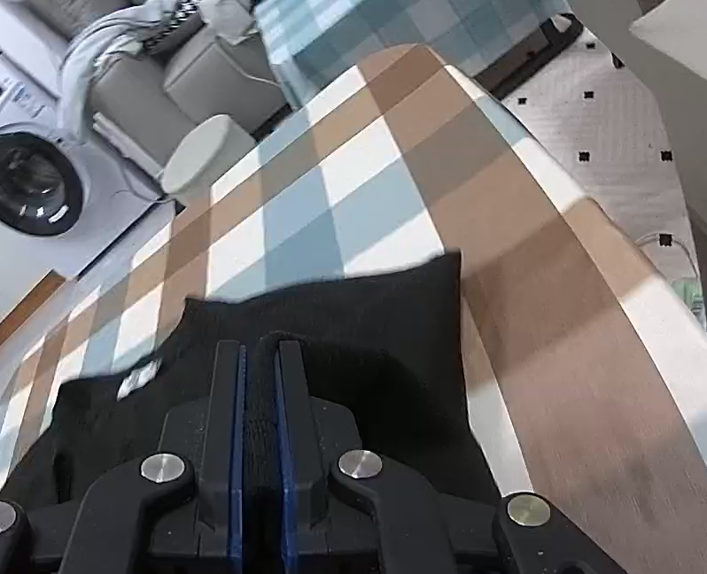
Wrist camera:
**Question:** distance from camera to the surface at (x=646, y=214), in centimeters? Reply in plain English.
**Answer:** From the viewpoint of this photo, the surface at (x=646, y=214) is 74.8 centimeters away.

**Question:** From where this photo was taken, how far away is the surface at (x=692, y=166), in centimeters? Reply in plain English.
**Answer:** The distance from the camera to the surface at (x=692, y=166) is 26.7 centimeters.

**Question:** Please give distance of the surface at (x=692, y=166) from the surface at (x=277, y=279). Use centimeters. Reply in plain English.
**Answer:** The distance from the surface at (x=692, y=166) to the surface at (x=277, y=279) is 29.2 centimeters.

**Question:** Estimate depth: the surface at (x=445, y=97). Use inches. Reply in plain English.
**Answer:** In camera coordinates, the surface at (x=445, y=97) has a depth of 15.6 inches.

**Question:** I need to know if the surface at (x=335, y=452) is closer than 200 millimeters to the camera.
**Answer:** Yes.

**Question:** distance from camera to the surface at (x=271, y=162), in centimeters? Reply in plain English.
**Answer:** The surface at (x=271, y=162) sits 51.8 centimeters from the camera.

